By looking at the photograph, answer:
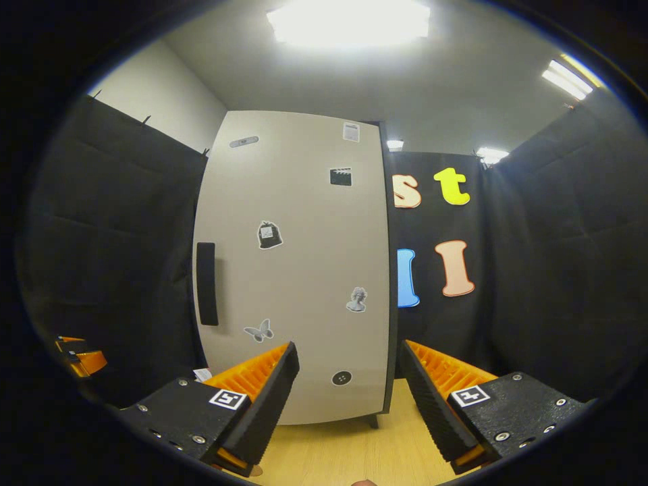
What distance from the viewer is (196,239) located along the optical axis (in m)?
0.10

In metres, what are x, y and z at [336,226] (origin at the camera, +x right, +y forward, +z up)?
(0.007, 0.116, 0.010)

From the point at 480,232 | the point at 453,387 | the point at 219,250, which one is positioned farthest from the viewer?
the point at 480,232

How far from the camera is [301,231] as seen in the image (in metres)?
0.11

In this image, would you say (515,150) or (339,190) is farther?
(515,150)

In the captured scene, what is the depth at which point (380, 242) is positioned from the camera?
0.12 meters

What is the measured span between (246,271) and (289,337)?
4.5cm

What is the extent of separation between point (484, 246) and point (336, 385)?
12.18 inches

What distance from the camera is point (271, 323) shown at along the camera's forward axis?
0.337 feet

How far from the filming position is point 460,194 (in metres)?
0.31

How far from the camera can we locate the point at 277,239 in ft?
0.36

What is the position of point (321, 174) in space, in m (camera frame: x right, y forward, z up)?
(-0.002, 0.118, 0.044)

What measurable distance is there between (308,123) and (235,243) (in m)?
0.10

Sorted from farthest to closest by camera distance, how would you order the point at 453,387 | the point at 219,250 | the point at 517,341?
the point at 517,341
the point at 219,250
the point at 453,387

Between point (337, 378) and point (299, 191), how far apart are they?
0.407ft

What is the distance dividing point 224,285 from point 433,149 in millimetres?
1232

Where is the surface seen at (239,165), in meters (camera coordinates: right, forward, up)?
(-0.049, 0.110, 0.050)

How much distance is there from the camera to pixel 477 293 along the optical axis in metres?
0.25

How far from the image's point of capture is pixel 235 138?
112 mm

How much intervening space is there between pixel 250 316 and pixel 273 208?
0.213ft

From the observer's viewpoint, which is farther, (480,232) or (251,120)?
(480,232)

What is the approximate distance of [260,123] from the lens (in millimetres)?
115

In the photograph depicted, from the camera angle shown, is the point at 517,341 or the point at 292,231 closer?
the point at 292,231
